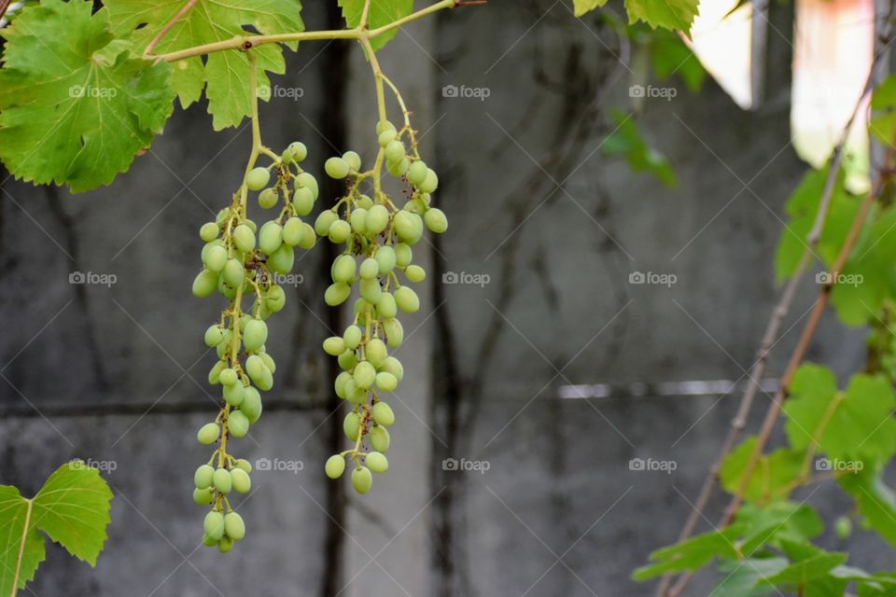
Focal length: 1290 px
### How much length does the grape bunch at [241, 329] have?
20.5 cm

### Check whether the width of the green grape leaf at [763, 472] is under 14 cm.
yes

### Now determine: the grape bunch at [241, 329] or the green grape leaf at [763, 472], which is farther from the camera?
the green grape leaf

